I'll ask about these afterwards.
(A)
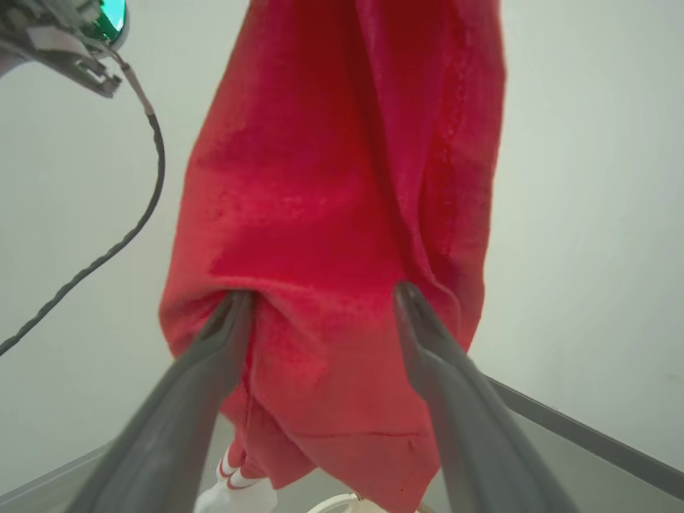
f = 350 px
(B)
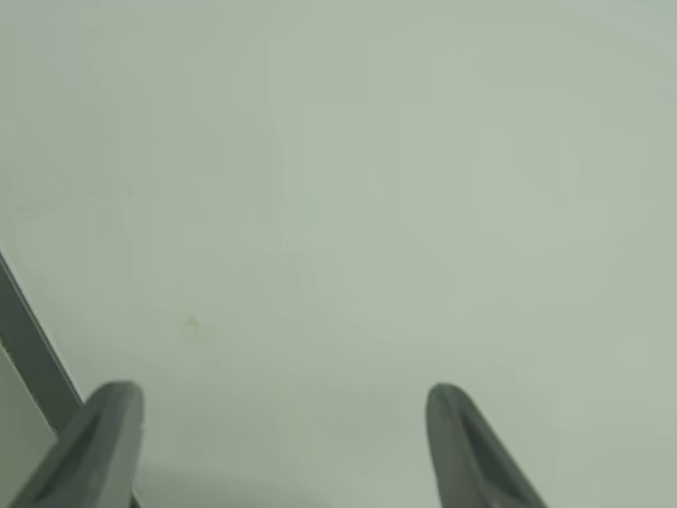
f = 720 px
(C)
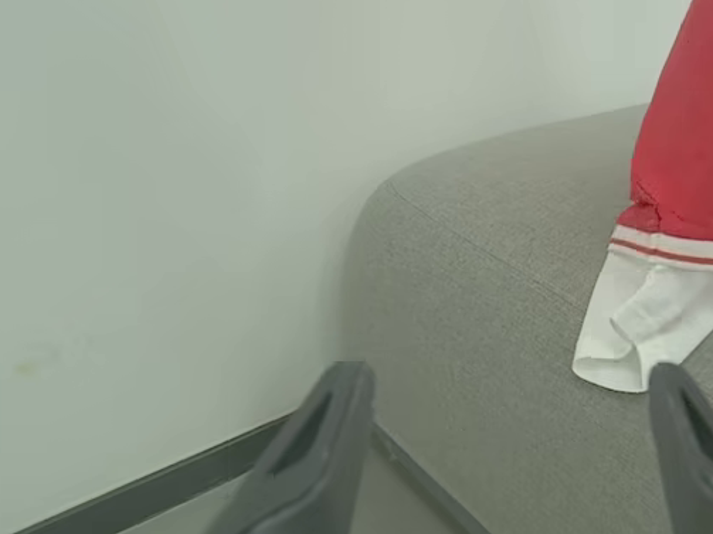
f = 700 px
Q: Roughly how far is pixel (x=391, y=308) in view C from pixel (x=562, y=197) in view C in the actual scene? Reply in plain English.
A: Best guess: 170 mm.
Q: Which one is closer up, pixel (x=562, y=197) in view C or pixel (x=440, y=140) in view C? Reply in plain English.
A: That would be pixel (x=562, y=197) in view C.
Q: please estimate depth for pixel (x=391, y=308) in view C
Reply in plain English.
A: 598 mm.
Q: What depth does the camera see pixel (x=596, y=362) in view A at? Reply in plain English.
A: Its depth is about 559 mm.
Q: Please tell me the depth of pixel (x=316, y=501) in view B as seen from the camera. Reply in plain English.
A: Roughly 775 mm.
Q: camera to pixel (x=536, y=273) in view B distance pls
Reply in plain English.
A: About 647 mm from the camera.
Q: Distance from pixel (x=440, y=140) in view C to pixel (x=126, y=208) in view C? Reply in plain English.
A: Estimated: 314 mm.
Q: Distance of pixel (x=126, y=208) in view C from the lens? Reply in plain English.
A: That's 600 mm.
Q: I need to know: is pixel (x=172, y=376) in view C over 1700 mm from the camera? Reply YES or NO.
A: NO
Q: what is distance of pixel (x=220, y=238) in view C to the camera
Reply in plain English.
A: Pixel (x=220, y=238) in view C sits about 657 mm away.
